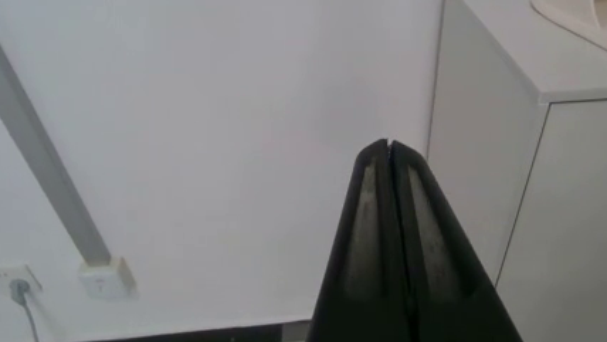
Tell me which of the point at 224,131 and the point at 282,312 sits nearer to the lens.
the point at 224,131
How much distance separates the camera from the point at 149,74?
63.0 centimetres
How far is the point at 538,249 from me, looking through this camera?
43.4 centimetres
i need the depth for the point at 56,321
96.2 centimetres
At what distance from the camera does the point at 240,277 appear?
89.9 centimetres
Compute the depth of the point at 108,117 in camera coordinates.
66.8 centimetres
